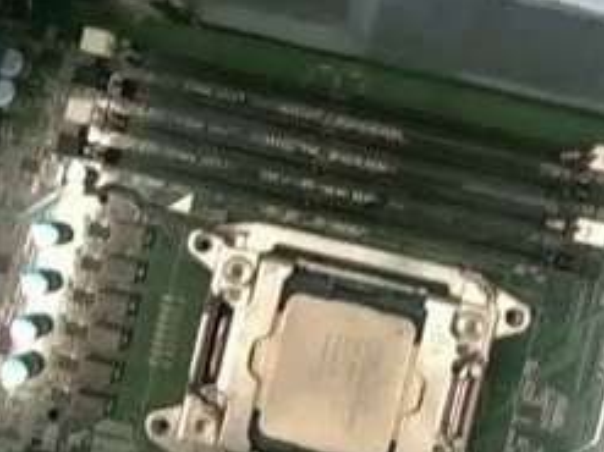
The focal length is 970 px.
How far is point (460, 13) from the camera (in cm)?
20.5
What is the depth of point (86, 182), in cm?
28.8
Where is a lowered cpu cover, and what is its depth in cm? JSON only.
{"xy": [460, 387], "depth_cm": 28.0}
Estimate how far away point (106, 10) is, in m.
0.290
